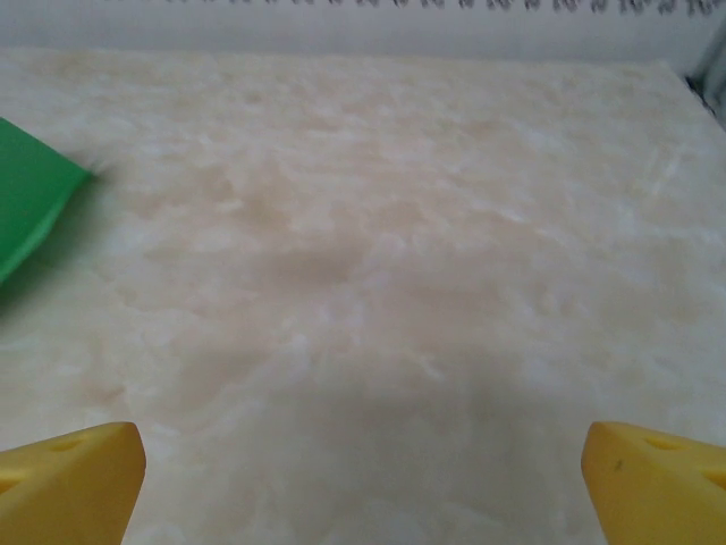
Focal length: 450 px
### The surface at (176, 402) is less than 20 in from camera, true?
Yes

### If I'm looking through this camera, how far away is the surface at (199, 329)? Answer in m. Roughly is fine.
0.22 m

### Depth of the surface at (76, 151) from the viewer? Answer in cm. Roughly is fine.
32 cm

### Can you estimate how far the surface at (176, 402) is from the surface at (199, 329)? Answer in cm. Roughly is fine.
4 cm

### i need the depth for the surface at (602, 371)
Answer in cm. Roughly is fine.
21 cm

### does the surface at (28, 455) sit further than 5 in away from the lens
No

